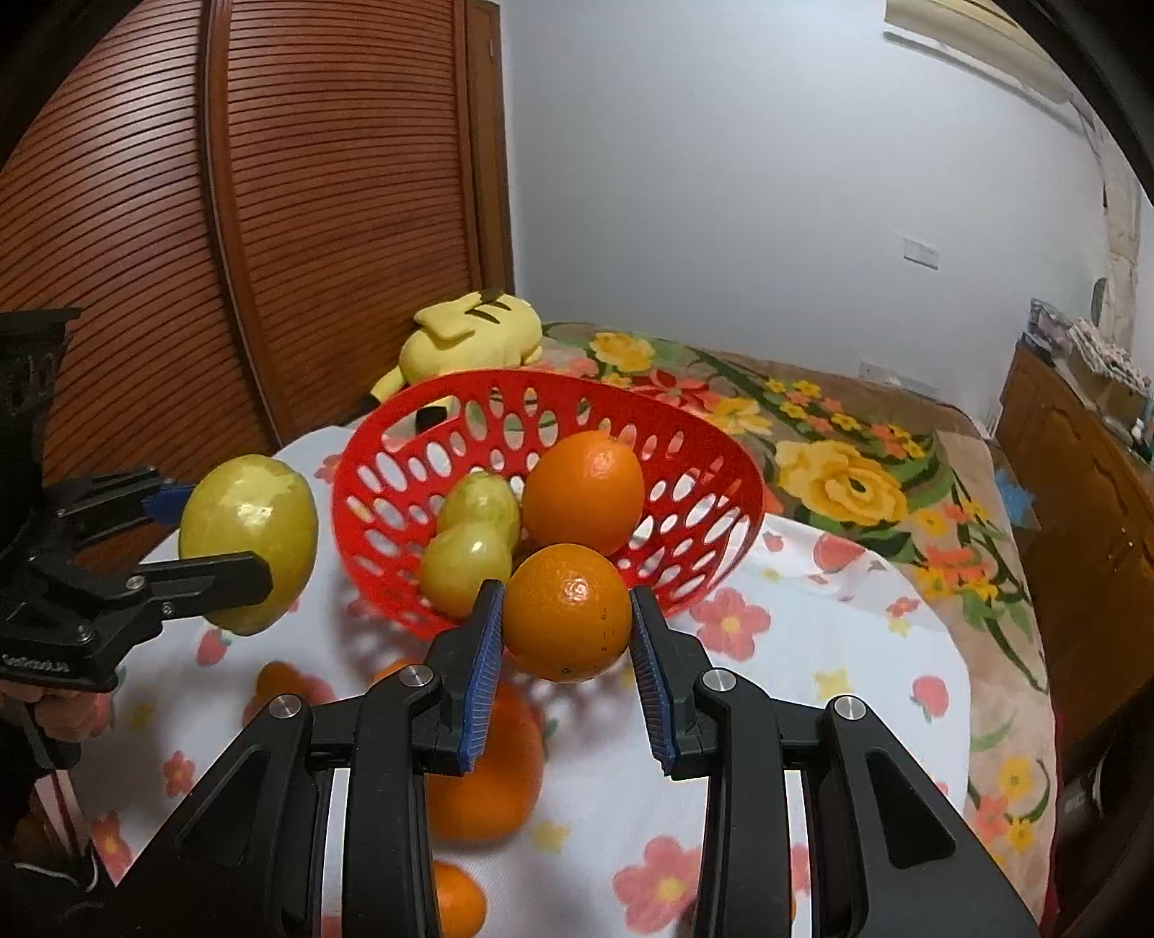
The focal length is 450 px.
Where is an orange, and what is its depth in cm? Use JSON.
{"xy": [567, 614], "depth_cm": 10.2}
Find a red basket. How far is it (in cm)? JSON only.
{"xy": [729, 506], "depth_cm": 24.2}
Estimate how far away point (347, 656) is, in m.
0.25
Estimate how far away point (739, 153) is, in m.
1.38
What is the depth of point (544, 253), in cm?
208.3
